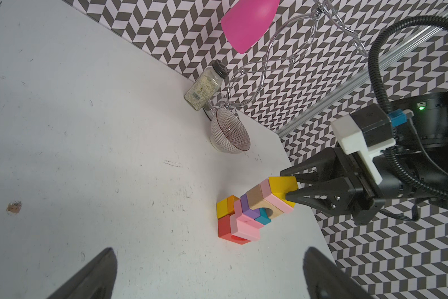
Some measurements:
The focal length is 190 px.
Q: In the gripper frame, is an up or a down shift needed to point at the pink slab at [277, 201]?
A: Down.
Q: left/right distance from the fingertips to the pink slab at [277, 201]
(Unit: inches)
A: Right: 4.3 inches.
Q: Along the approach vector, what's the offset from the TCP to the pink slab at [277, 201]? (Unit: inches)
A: 6.6 inches.
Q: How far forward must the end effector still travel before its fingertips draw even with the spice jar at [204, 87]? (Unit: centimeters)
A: 40.2 centimeters.
